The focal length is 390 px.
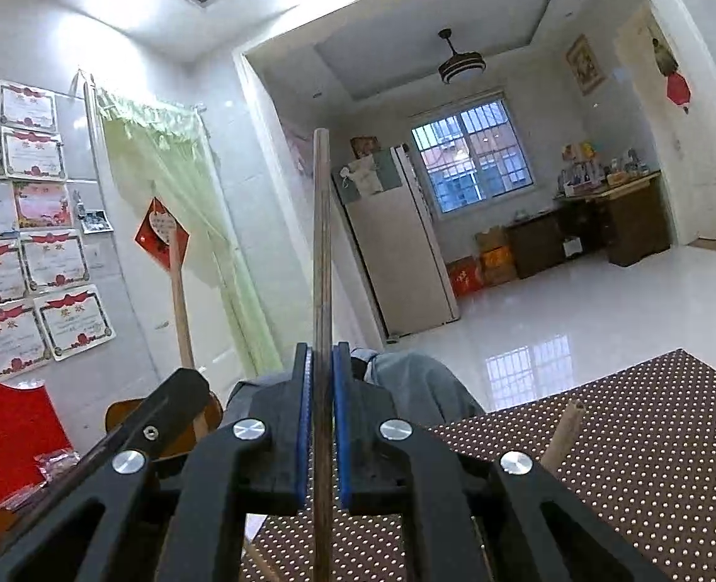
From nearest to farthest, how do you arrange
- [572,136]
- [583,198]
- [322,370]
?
[322,370]
[583,198]
[572,136]

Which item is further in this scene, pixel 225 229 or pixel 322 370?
pixel 225 229

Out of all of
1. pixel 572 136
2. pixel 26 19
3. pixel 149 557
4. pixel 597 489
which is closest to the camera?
pixel 149 557

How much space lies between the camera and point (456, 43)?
10.864 feet

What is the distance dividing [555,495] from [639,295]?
9.918 feet

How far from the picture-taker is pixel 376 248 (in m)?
3.66

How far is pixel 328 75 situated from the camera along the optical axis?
3.18m

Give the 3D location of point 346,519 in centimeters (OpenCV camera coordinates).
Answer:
(-0.7, 25.2, 37.6)

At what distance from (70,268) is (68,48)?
1039 millimetres

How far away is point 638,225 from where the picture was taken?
9.213 ft

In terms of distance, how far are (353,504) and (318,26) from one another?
101.97 inches

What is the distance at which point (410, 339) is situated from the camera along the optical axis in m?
3.56

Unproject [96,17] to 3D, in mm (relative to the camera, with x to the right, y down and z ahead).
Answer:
(-1305, -1368, 1265)

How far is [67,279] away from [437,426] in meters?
1.19

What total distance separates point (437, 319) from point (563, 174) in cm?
244.6

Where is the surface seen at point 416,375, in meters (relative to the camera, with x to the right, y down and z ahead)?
(0.097, 0.140, 0.629)

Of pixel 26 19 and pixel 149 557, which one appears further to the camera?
pixel 26 19

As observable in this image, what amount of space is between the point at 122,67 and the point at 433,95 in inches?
147.94

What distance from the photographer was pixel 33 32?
0.89 m

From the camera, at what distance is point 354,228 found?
3.67 meters

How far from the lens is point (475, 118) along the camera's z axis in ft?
14.16

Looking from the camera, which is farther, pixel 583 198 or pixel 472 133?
pixel 472 133

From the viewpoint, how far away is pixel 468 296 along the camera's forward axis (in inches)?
168.34
